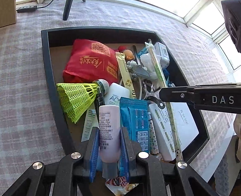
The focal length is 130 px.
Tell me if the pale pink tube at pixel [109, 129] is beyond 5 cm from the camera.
yes

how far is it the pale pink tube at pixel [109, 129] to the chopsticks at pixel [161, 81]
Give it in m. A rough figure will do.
Roughly 0.10 m.

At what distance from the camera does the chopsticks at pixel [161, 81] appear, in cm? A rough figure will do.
It's roughly 17 cm from the lens.

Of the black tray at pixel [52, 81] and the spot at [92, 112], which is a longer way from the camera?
The spot at [92, 112] is further.

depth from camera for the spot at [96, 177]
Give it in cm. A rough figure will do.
18 cm from the camera.

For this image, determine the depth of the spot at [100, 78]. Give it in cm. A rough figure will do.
It's about 21 cm away.

